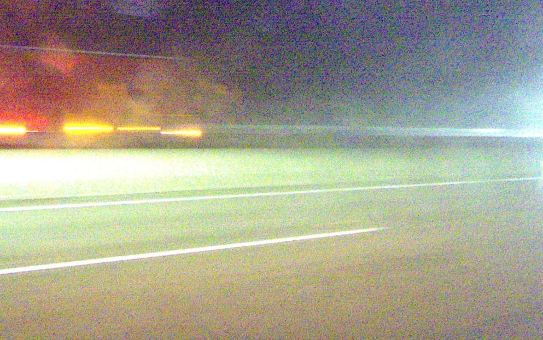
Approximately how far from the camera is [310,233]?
25.1ft

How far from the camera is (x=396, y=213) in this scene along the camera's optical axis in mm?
9826

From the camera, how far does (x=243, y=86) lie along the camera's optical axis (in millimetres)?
50407

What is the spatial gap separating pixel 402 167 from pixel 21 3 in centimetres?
4504

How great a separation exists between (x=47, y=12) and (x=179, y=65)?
105ft

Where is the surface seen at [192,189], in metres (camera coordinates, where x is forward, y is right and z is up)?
(12.29, -1.81, -0.43)

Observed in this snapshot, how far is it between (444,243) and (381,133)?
39.7 feet

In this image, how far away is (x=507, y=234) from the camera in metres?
8.23

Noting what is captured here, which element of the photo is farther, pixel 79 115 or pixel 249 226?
pixel 79 115

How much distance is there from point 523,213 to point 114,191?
306 inches

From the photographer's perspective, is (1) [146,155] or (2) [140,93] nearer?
(1) [146,155]

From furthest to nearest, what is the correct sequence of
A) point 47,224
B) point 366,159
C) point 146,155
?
1. point 366,159
2. point 146,155
3. point 47,224

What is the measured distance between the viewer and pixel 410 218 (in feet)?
30.1

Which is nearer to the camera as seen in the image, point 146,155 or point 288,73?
point 146,155

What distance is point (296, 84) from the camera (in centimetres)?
5336

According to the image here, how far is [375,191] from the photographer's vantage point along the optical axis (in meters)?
12.7

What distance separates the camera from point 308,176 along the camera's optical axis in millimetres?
14629

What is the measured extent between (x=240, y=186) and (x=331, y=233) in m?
5.09

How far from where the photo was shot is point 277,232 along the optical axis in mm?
7462

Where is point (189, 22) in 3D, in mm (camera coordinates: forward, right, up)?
(60453, -9402, 16250)

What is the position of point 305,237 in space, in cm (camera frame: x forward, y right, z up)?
(753, 44, -87)

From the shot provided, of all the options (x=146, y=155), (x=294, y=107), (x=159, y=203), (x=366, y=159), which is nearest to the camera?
(x=159, y=203)

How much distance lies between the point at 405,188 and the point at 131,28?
159 ft
